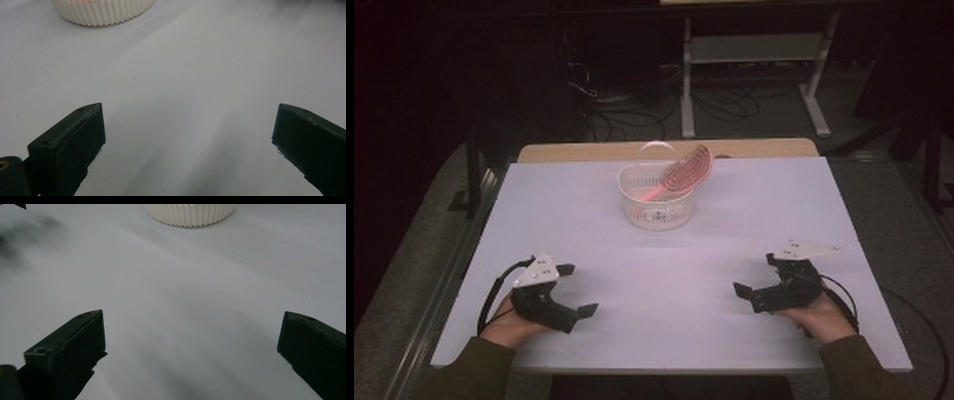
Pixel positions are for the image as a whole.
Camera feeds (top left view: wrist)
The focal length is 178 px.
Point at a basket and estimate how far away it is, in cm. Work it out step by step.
Location: (104, 10)
Edges: (59, 13), (141, 13)
Size in the image = 141 - 59 = 82 px
True size ≈ 10.4 cm
Depth = focal length · true size / size in the image = 178 · 10.4 / 82 = 22.6 cm
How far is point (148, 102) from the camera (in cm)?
16.4
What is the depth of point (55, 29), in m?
0.224
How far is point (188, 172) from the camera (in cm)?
12.9
